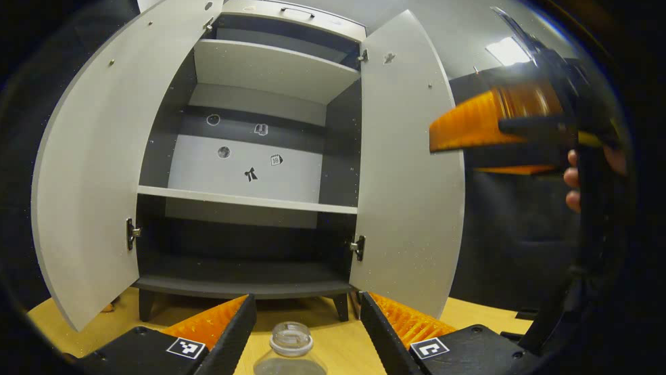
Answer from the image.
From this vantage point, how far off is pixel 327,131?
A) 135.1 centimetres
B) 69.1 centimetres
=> B
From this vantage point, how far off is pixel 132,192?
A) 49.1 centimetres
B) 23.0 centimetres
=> B
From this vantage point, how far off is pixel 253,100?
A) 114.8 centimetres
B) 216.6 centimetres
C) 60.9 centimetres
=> C
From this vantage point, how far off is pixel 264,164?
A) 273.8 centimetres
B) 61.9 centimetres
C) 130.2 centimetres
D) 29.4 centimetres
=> B
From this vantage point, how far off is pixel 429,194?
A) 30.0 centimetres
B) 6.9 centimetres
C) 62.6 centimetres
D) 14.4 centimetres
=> A
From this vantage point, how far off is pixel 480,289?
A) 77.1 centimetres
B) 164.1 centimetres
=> A
